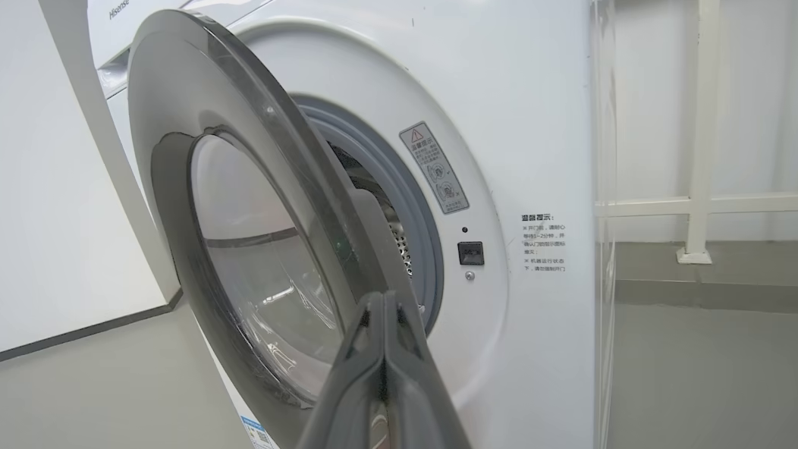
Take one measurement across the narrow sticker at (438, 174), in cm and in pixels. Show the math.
Real span ≈ 8.1 cm
Opposite edges: (411, 127), (459, 209)
Span in pixels = √((459 - 411)² + (209 - 127)²) = 95 px
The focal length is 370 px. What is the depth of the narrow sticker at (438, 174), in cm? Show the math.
Distance = focal length · real span / span in pixels = 370 · 8.1 / 95 = 31.5 cm
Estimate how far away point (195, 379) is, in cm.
105.5
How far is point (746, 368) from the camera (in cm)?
68.5
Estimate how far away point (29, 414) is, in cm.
105.0
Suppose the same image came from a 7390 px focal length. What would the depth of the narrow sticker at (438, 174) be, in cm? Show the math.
Distance = focal length · real span / span in pixels = 7390 · 8.1 / 95 = 630.1 cm
